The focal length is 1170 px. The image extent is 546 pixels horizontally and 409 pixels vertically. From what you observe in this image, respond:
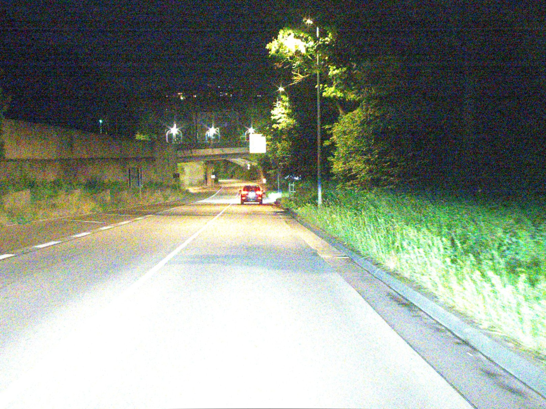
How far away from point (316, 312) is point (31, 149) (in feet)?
159

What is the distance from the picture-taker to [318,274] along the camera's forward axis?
2041cm

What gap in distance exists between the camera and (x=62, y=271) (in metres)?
20.4

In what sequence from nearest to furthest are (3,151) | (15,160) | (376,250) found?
(376,250) → (3,151) → (15,160)

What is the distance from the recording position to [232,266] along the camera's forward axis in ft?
72.2

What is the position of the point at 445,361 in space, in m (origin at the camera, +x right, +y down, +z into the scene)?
(1.52, 1.37, 10.32)

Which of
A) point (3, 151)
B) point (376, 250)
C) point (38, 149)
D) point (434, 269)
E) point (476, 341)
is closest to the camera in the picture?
point (476, 341)

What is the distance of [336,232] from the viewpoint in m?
33.5

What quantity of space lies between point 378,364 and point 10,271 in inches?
444

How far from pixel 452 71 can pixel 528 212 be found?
9.99 meters

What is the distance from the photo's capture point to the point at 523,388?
29.2ft

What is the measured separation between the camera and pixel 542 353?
9.29 meters

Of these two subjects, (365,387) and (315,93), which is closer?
(365,387)

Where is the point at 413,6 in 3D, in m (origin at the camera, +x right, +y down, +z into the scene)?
(3.36, -4.72, 28.06)

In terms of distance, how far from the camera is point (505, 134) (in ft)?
97.1

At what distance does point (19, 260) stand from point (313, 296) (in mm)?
9060

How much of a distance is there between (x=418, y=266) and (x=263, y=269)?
4.83m

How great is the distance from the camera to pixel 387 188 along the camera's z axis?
111 ft

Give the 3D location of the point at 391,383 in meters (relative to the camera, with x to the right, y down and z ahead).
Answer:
(0.92, 1.38, 9.10)

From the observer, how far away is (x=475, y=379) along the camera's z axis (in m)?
9.36

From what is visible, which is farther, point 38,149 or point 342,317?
point 38,149

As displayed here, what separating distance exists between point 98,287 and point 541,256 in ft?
21.3

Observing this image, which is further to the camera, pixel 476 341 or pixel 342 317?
pixel 342 317
